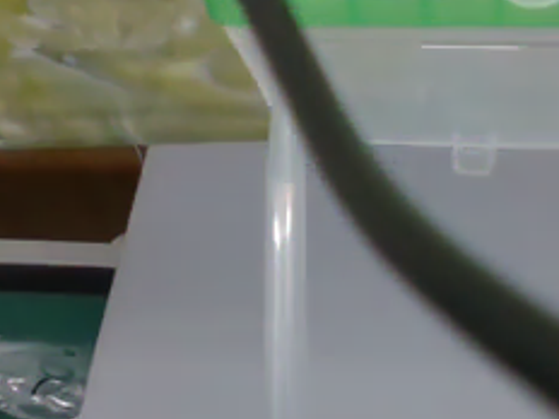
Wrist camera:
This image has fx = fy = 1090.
Using depth, how far is point (519, 217) from point (25, 205) (cm)?
=> 130.2 cm
Of the two, point (104, 290) and point (519, 217), which one is farther back?
=> point (104, 290)
What's the camera's distance to point (191, 20) (cm)?
=> 48.0 cm
Distance of point (25, 205) from the lens (cm)?
=> 182.4 cm
